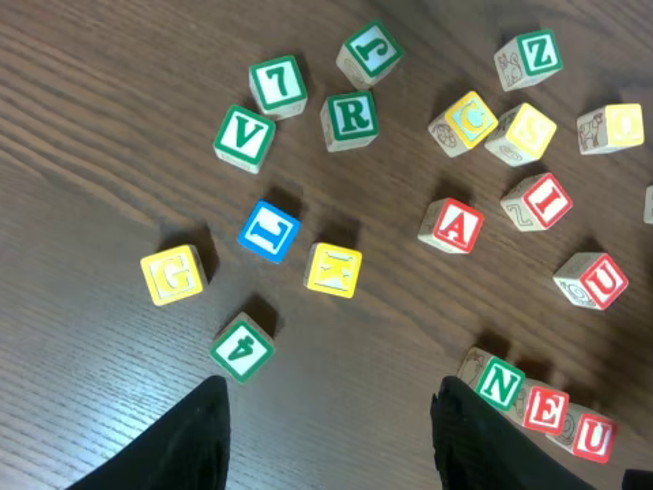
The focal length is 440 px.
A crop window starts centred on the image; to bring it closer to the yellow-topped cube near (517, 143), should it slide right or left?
right
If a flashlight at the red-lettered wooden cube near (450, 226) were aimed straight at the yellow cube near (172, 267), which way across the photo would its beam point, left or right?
left
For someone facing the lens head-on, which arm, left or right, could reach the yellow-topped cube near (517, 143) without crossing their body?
left
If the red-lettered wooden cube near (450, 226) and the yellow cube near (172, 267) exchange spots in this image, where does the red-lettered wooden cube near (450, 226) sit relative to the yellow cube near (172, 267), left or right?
left
